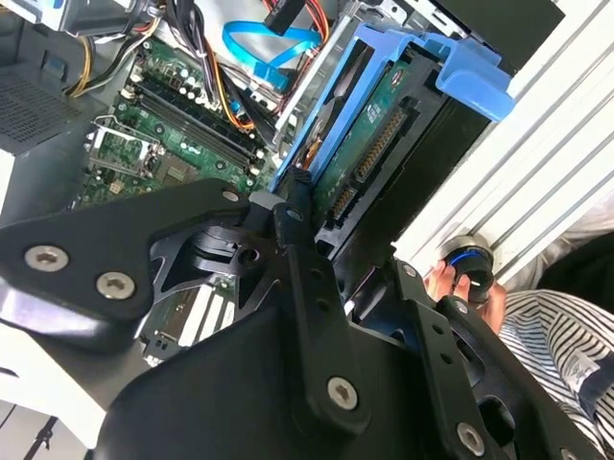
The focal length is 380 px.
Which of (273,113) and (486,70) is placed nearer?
(486,70)

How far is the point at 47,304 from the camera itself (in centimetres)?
5.9

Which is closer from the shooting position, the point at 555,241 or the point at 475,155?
the point at 475,155

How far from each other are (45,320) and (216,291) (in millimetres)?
475

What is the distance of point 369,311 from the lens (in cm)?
12.2

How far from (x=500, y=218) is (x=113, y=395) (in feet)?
1.650

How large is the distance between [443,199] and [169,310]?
35.8cm

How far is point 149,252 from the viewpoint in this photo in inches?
3.07

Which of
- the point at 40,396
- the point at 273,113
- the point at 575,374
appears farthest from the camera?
the point at 575,374

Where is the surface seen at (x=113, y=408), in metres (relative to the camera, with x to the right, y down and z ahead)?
(-0.027, 0.026, 0.054)

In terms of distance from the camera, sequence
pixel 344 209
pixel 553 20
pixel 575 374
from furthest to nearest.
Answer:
pixel 575 374
pixel 553 20
pixel 344 209

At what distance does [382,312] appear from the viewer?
0.116m

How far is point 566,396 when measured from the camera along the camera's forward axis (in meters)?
0.651

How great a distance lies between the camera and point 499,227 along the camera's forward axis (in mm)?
485

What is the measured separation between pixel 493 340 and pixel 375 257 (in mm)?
45

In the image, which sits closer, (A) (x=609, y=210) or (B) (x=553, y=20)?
(B) (x=553, y=20)

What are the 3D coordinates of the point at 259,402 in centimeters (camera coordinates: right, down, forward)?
(-0.8, 2.9, 6.3)

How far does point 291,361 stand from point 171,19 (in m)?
0.387

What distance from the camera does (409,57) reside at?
4.60 inches

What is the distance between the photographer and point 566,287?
0.732 metres

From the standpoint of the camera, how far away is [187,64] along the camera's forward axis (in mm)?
380

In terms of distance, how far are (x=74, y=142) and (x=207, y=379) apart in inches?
15.49

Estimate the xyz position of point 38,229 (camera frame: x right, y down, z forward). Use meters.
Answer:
(-0.049, 0.000, 0.069)
